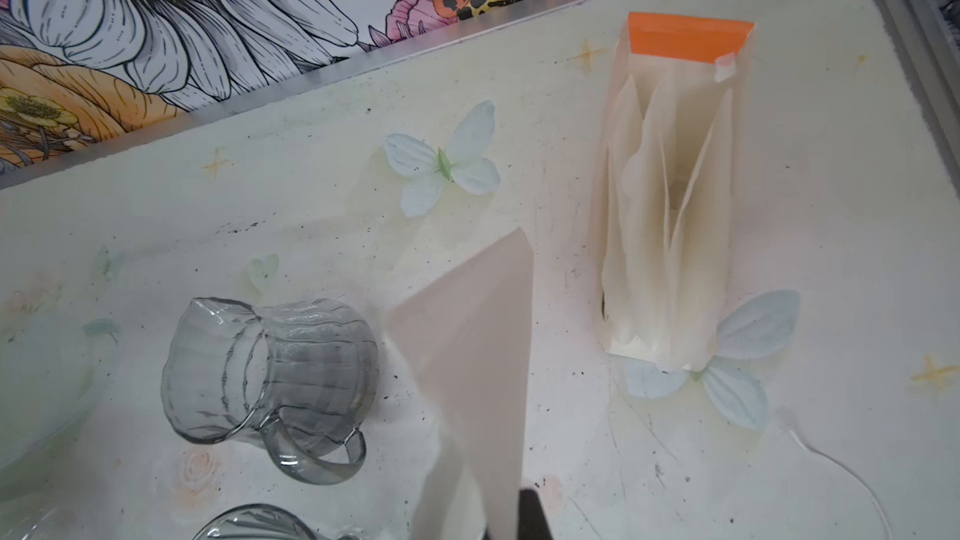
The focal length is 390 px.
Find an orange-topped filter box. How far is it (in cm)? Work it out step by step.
Position in the image: (661, 34)
Edges: (629, 33), (745, 44)
Span in pixels = sqrt((745 - 629)**2 + (44 - 33)**2) = 117 px
Real span ~ 4.7 cm
Depth = focal length * real span / span in pixels = 390 * 4.7 / 117 = 15.7 cm
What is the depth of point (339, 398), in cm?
26.5
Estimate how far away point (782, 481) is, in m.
0.231
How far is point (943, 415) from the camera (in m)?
0.221
